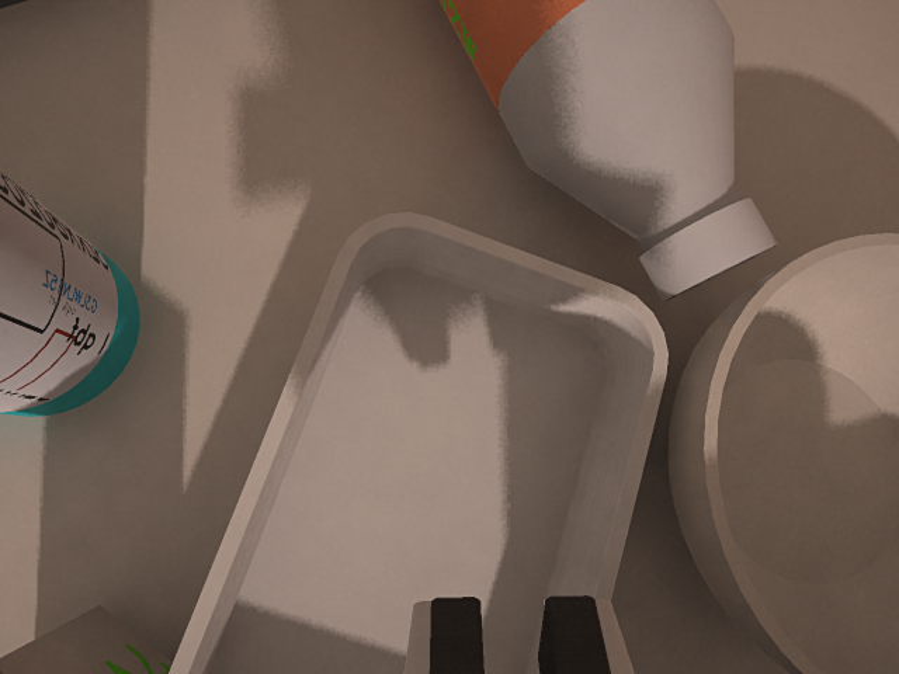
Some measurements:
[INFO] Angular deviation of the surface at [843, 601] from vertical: 52 degrees
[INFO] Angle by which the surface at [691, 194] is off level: 33 degrees
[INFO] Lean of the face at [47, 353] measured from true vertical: 0 degrees
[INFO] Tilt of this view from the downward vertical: 14 degrees
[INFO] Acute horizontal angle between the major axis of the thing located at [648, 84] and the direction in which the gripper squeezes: 65 degrees
